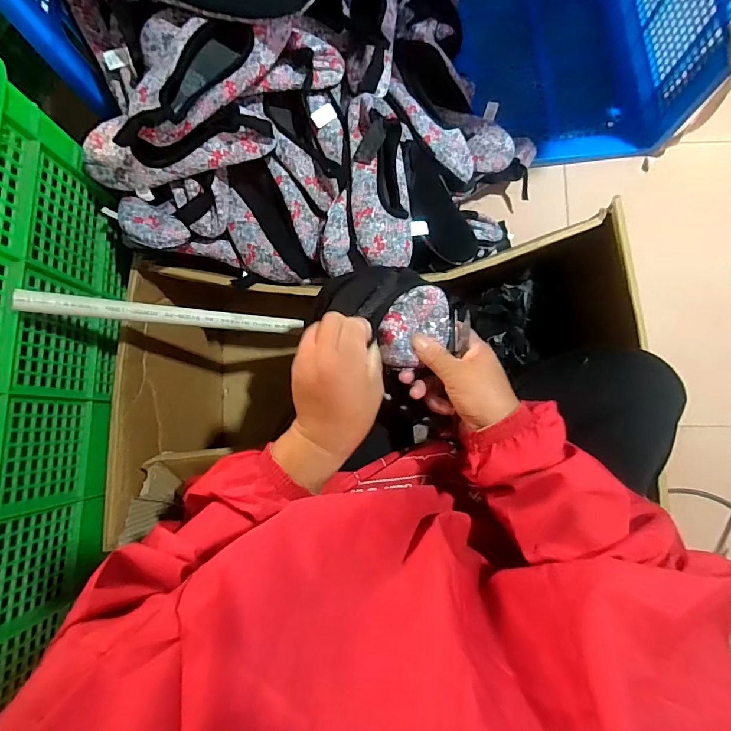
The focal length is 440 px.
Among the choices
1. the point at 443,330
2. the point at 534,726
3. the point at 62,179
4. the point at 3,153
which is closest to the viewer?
the point at 534,726

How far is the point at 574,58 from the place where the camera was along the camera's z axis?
98.1cm

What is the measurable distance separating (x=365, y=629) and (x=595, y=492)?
0.21 meters

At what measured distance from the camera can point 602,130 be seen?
94.2 cm

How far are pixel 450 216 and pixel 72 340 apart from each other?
59.3cm

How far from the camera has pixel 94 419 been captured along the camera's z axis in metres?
0.65

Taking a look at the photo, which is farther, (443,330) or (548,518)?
(443,330)

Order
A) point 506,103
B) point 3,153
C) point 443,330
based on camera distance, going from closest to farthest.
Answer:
1. point 443,330
2. point 3,153
3. point 506,103

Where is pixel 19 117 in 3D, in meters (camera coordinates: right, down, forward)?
(-0.409, -0.293, 0.516)

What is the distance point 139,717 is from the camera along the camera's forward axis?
217 mm

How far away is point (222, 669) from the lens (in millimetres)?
232

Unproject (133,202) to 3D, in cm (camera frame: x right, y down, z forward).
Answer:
(-31.8, -22.3, 60.0)

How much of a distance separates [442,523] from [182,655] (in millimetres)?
233

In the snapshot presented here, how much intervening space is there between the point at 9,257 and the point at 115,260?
20.0 centimetres

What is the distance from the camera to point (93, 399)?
647 millimetres

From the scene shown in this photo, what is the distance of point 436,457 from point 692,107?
0.86 meters

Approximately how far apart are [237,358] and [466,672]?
0.79m

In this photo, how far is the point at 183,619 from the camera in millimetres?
254

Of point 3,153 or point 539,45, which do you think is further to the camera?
point 539,45

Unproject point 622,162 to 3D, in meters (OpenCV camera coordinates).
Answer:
(0.579, -0.458, 0.987)

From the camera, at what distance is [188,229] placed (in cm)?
62.2

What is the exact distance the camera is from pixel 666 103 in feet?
2.85

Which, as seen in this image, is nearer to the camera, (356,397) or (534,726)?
(534,726)
